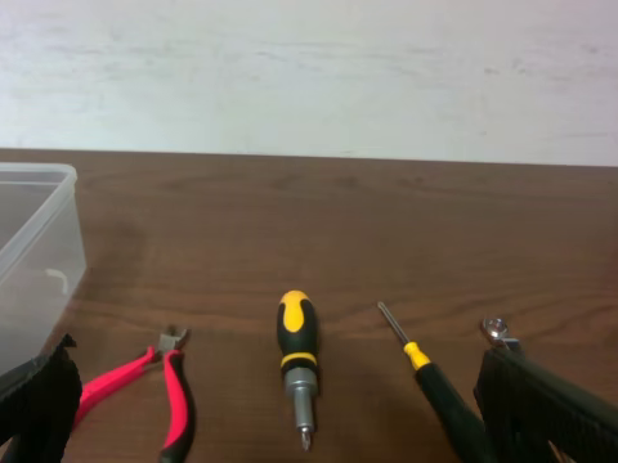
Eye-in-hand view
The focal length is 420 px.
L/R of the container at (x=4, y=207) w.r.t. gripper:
Left
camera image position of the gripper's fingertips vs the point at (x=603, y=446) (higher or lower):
Higher
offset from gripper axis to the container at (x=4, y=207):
Left by 0.221 m / down by 0.053 m
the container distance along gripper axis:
0.241 m
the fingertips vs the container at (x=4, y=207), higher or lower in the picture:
Lower
